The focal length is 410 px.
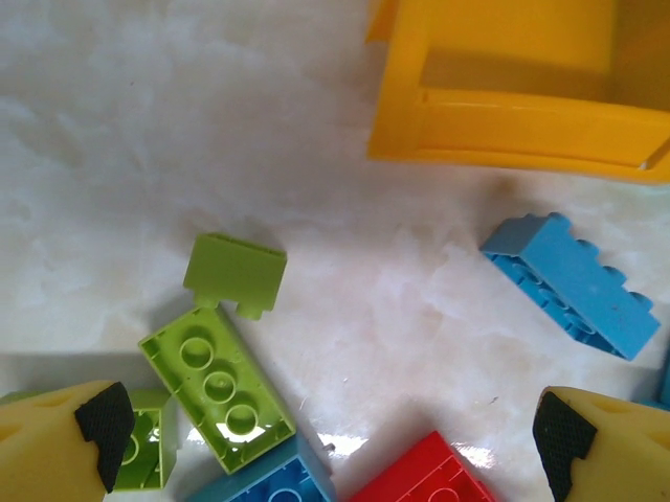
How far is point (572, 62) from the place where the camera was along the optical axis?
0.177m

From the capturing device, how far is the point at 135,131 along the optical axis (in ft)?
0.536

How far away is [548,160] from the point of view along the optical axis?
0.147 metres

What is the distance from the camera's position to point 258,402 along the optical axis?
0.167 m

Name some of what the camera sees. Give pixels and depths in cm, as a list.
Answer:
- table [157, 126]: 16.4 cm
- red brick [424, 475]: 16.1 cm
- lime green brick [215, 387]: 16.5 cm
- long blue brick [571, 284]: 15.2 cm

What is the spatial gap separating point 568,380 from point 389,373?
0.085 m

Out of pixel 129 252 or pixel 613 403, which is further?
pixel 129 252

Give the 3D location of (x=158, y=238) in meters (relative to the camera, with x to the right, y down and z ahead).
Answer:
(-0.069, -0.006, 0.167)

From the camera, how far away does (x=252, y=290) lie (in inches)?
5.54

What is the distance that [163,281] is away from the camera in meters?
0.168

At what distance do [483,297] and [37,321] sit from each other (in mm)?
187

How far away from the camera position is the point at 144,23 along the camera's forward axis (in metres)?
0.161

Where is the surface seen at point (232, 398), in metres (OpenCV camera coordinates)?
(-0.038, 0.058, 0.166)

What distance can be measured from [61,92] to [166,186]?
0.054 m

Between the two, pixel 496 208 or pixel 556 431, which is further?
pixel 496 208

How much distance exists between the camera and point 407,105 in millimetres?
127

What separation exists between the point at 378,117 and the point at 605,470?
0.347ft

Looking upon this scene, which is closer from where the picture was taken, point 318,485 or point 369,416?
point 318,485
